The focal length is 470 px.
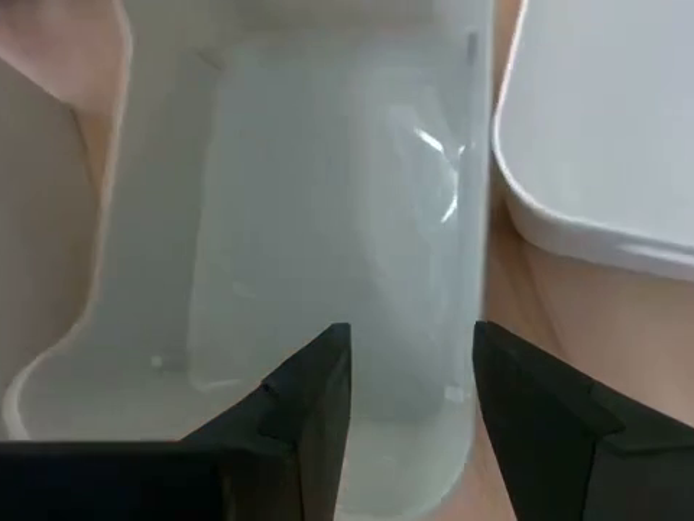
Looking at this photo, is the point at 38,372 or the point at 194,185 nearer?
the point at 38,372

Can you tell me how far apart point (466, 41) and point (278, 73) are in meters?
0.09

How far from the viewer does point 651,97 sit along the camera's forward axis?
18.5 cm

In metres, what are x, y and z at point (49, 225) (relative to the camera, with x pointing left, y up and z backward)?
(0.125, 0.015, -0.203)

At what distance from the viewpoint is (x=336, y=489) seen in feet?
0.28

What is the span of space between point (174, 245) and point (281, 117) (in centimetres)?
7.8

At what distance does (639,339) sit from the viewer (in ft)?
0.57

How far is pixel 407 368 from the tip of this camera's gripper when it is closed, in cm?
9.1

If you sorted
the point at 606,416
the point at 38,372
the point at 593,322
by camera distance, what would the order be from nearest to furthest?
the point at 606,416, the point at 38,372, the point at 593,322

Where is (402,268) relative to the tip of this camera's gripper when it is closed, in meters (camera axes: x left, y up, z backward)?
(-0.008, 0.017, -0.094)

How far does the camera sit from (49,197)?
0.21 meters

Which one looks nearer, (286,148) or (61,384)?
(61,384)

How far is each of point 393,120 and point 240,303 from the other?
110 mm

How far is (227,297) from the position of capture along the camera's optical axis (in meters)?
0.22

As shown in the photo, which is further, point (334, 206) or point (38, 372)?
point (334, 206)

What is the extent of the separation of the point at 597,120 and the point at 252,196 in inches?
6.19

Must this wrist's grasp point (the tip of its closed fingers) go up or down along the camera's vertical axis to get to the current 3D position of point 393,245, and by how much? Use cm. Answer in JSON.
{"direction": "up", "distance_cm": 2.7}

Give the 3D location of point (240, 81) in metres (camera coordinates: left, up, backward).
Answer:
(0.053, 0.090, -0.238)

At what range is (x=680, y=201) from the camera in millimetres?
176

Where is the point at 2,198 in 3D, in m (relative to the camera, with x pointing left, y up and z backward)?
(0.130, 0.023, -0.184)

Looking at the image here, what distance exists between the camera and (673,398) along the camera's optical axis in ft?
0.55

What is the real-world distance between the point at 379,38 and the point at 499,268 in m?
0.12

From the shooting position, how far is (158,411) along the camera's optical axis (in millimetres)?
190

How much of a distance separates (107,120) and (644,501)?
28.1cm

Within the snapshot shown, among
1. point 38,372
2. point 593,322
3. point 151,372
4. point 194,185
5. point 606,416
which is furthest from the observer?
point 194,185

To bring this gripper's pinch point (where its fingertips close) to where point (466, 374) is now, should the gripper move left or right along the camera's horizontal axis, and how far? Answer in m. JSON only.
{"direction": "right", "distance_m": 0.032}

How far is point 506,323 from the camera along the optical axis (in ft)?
0.62
